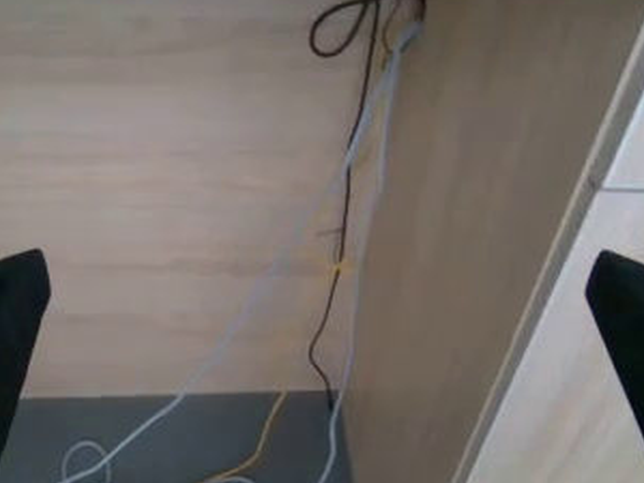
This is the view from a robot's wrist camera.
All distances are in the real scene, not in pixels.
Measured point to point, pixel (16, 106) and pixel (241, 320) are 47.9 centimeters apart.
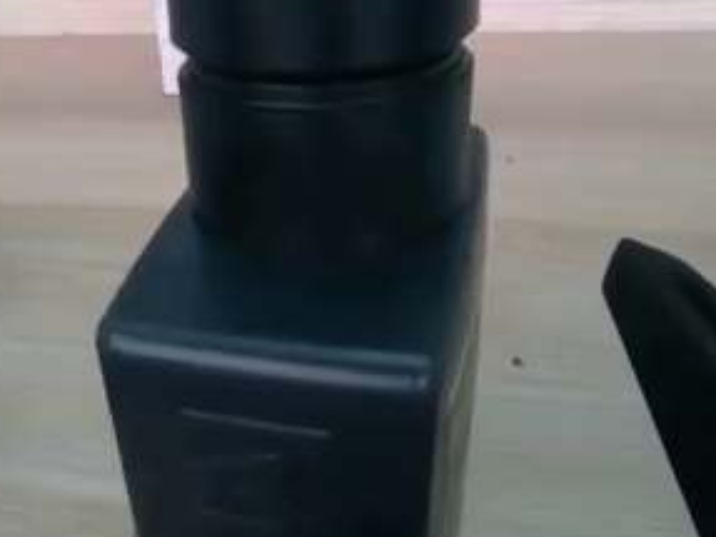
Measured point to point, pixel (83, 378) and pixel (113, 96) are 21.6 centimeters apart.
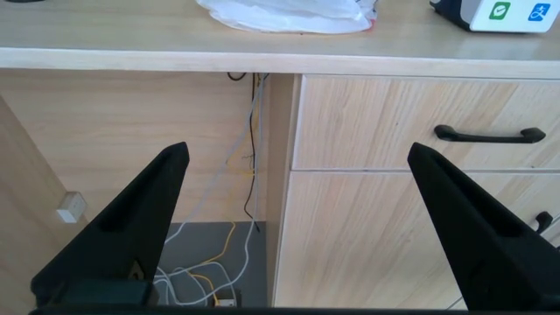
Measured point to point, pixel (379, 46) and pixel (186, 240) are 105.5 centimeters apart.
